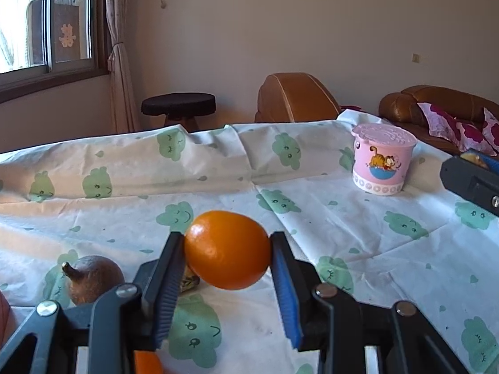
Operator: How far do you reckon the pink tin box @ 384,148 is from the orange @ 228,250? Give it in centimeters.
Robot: 31.1cm.
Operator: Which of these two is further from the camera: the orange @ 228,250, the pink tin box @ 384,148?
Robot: The pink tin box.
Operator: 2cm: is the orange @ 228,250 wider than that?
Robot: Yes.
